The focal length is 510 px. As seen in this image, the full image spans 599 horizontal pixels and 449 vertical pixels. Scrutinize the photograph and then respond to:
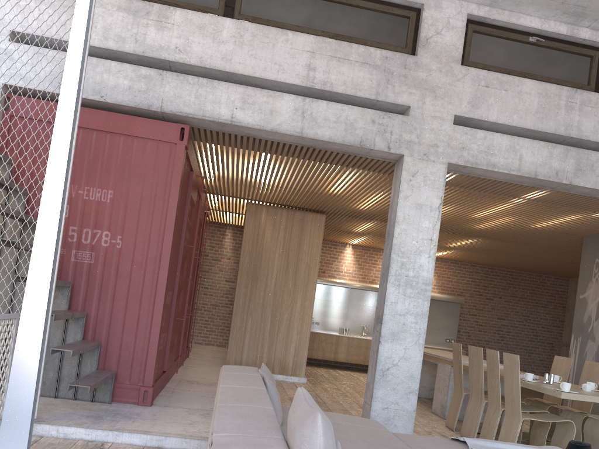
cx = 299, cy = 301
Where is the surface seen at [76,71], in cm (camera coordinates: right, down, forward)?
(-75, -77, 172)

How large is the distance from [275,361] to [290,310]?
3.27ft

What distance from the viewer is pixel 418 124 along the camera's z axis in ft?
19.1

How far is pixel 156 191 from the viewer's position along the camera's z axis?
5586mm

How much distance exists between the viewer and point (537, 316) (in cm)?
1450

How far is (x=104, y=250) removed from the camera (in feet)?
18.1

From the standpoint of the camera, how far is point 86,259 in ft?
18.0

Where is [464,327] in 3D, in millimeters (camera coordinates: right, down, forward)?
(4565, 720, 14221)

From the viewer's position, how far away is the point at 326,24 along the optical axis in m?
5.81

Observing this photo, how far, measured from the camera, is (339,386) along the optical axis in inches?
387

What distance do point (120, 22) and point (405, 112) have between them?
3266 mm

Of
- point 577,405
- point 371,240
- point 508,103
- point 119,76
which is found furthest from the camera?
point 371,240

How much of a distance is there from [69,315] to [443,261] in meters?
11.2

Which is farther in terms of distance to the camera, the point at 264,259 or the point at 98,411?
the point at 264,259

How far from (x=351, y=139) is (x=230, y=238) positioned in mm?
8008

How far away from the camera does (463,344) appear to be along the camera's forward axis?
14.2 m

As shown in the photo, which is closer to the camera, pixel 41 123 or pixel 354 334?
pixel 41 123

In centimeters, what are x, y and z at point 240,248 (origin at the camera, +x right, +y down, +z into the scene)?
(-154, -139, 1341)

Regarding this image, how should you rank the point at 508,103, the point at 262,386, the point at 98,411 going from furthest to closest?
1. the point at 508,103
2. the point at 98,411
3. the point at 262,386

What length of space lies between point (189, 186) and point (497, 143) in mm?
3808

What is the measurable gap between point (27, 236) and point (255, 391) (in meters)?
3.49

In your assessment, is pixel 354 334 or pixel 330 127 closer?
pixel 330 127

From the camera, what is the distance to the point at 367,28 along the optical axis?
5865 mm
